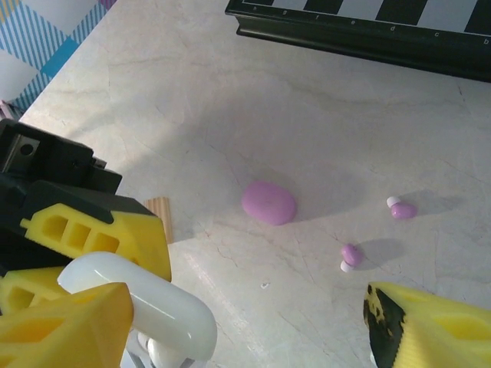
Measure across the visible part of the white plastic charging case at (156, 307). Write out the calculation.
Real span ≈ 5.7 cm
Edge pixels: (73, 260), (216, 342)
Apparent span = sqrt((216 - 73)^2 + (342 - 260)^2) = 165 px
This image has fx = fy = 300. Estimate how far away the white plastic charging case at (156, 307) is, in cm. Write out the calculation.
Depth = focal length * real span / apparent span = 300 * 5.7 / 165 = 10.4 cm
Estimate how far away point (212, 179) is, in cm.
37.8
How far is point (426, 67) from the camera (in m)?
0.310
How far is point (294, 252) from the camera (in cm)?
32.4
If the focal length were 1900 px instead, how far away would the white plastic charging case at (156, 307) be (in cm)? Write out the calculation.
Depth = focal length * real span / apparent span = 1900 * 5.7 / 165 = 65.6 cm
